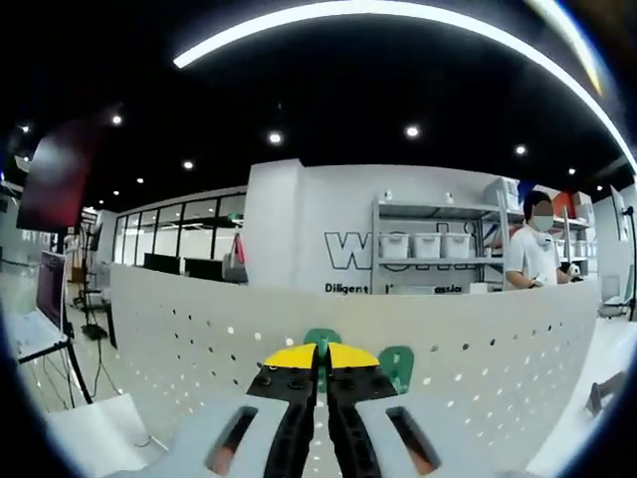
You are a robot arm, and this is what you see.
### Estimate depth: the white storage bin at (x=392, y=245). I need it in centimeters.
About 193.8 cm

